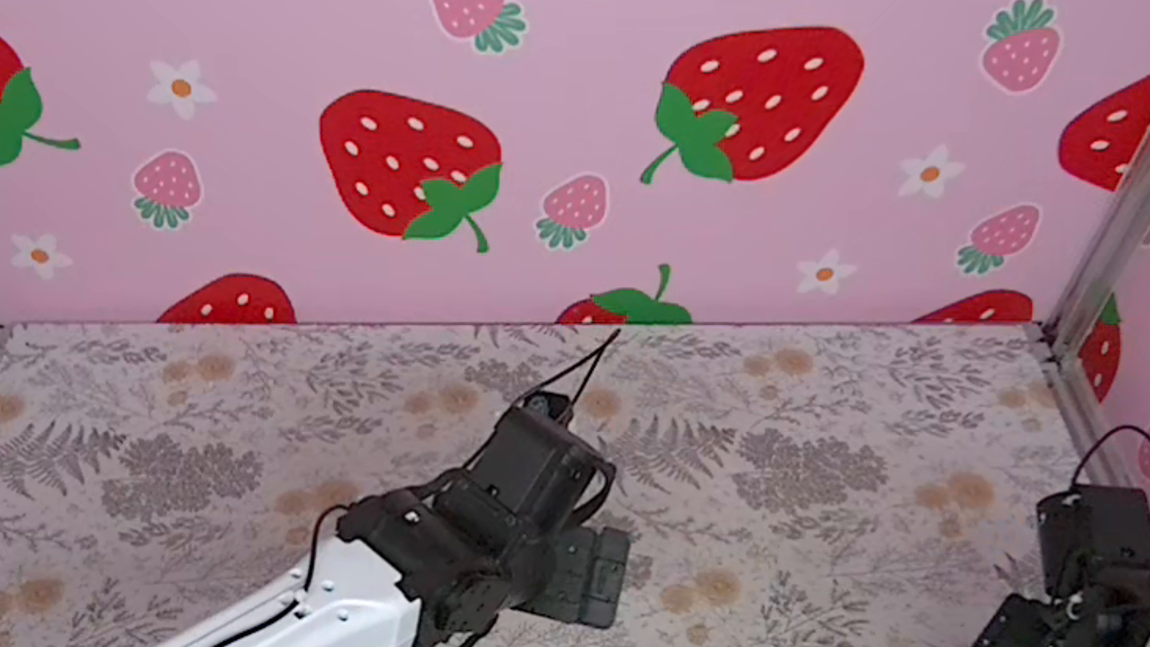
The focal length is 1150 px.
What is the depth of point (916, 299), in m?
1.259
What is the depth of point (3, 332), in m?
1.249
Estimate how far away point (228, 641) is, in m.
0.519
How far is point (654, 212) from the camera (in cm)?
116.6
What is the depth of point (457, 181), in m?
1.134
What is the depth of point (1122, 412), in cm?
119.6
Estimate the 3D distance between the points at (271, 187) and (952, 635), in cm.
76.1
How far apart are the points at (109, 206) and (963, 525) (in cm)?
88.7
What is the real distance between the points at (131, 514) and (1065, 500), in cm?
78.5
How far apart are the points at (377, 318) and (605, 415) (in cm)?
27.0
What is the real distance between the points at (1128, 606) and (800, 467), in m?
0.513
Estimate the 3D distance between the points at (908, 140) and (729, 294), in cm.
23.7
